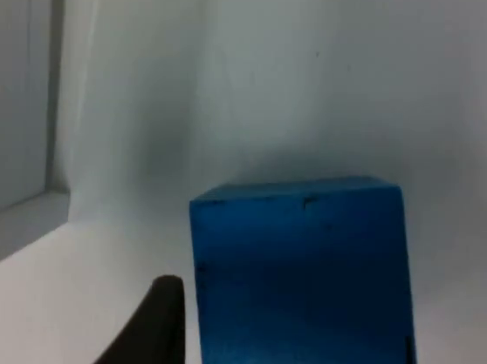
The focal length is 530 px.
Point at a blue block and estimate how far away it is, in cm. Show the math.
Location: (300, 269)
Edge pixels: (195, 282), (408, 268)
Size in pixels = √((408 − 195)² + (282 − 268)²) = 213 px
Physical size ≈ 5.0 cm
Depth = focal length × physical size ÷ size in pixels = 530 × 5.0 ÷ 213 = 12.4 cm
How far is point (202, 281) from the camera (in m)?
0.13
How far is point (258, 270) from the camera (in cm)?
12.9
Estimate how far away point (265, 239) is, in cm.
12.9
